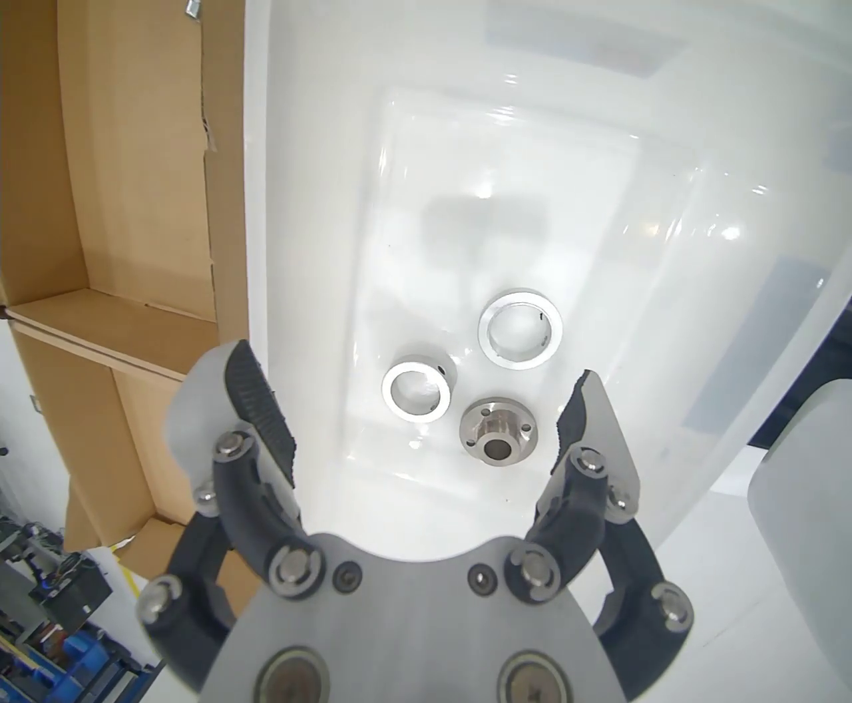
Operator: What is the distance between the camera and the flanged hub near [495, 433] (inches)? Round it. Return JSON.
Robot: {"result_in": 8}
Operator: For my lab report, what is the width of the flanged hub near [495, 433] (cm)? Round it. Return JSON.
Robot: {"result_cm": 5}
